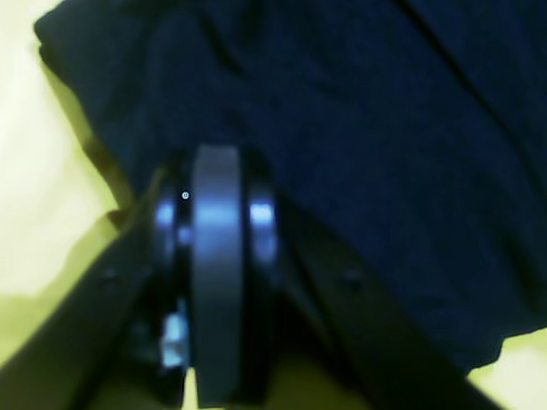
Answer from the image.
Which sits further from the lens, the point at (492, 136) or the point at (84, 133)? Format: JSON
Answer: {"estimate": "point at (492, 136)"}
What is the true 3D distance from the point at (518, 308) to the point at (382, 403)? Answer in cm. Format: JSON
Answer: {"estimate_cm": 19.2}
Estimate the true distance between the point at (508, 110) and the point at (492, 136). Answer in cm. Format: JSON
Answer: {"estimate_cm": 1.1}
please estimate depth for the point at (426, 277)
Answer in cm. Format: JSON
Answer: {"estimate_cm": 21.0}
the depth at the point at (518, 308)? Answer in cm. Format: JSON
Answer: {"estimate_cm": 23.6}
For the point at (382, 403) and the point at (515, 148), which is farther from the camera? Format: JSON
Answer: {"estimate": "point at (515, 148)"}
